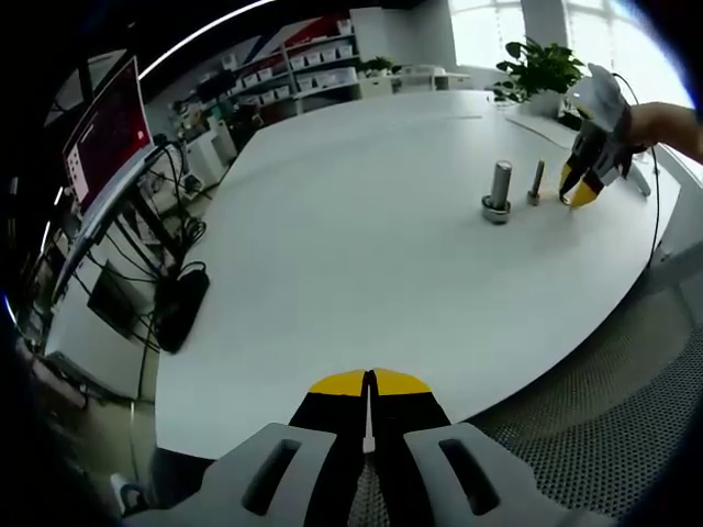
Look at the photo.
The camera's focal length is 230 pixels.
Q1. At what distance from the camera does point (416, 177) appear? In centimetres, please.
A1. Estimated at 31.2 cm.

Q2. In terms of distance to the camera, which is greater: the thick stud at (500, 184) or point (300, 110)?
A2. Point (300, 110) is further away.

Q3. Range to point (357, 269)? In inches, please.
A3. The camera is 8.7 in from point (357, 269).

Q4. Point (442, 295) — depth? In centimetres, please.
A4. It's roughly 18.6 cm from the lens.

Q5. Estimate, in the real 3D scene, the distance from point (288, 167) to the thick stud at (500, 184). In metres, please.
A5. 0.396 m or so.

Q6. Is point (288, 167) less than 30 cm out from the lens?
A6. no

